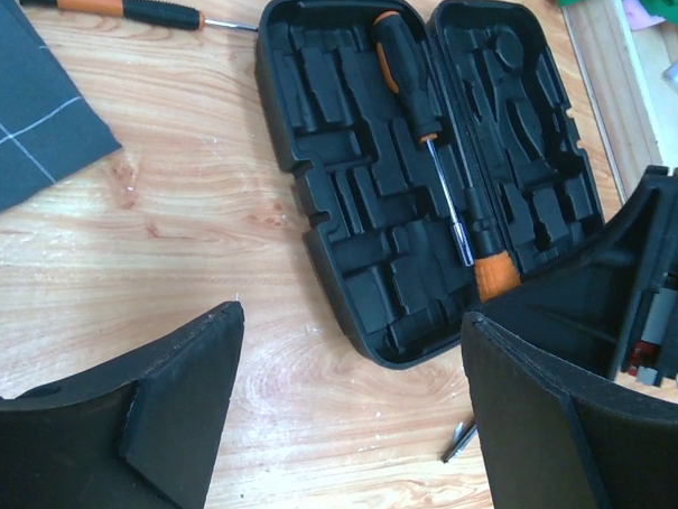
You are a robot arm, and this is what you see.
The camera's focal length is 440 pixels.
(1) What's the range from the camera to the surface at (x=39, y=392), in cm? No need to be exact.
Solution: Roughly 7cm
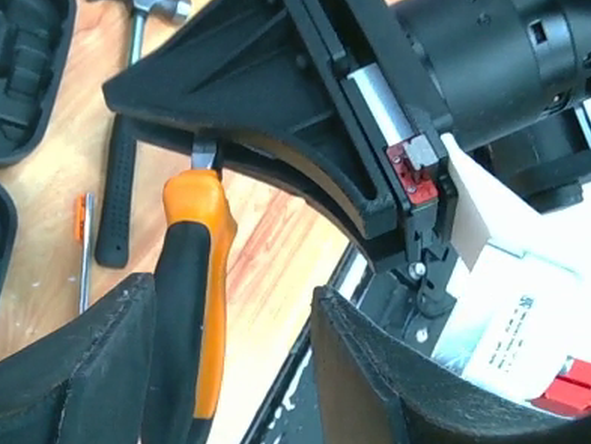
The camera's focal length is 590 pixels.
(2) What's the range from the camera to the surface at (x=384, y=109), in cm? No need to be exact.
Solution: Roughly 18cm
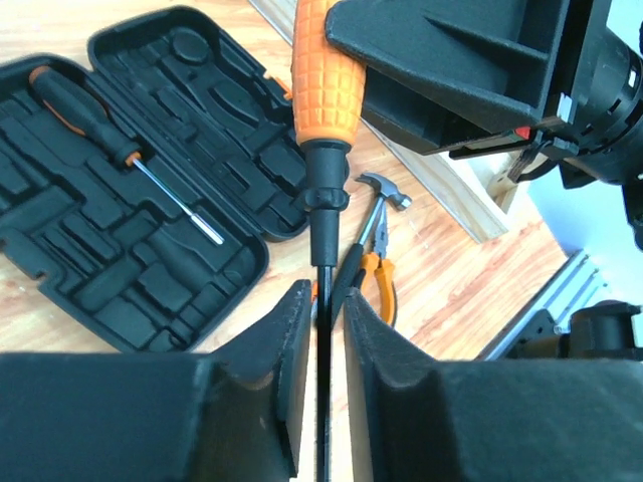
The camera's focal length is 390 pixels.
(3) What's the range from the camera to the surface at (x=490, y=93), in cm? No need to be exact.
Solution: Roughly 13cm
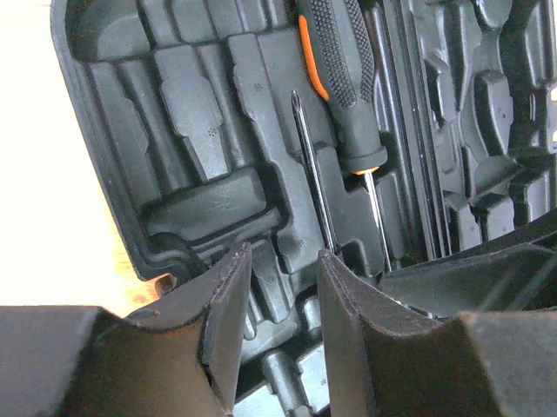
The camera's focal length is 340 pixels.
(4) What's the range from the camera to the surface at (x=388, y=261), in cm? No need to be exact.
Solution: Roughly 19cm
